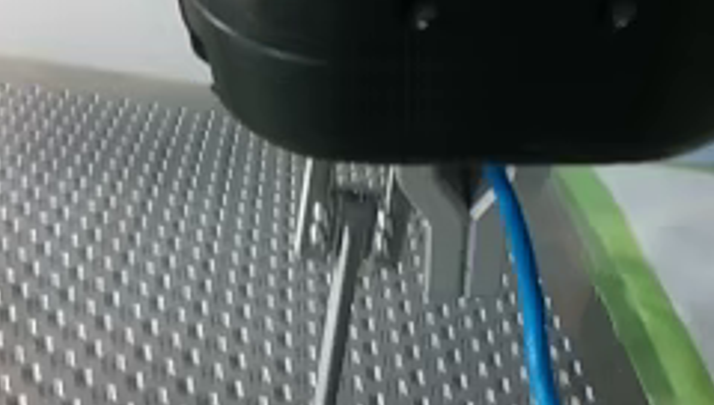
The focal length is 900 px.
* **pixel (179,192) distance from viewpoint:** 53.7 centimeters
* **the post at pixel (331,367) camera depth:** 28.9 centimeters
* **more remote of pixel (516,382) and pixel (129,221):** pixel (129,221)
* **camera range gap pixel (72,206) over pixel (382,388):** 10.9 centimeters
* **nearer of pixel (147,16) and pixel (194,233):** pixel (194,233)
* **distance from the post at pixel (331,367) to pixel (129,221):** 23.9 centimeters
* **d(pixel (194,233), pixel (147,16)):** 72.6 centimeters
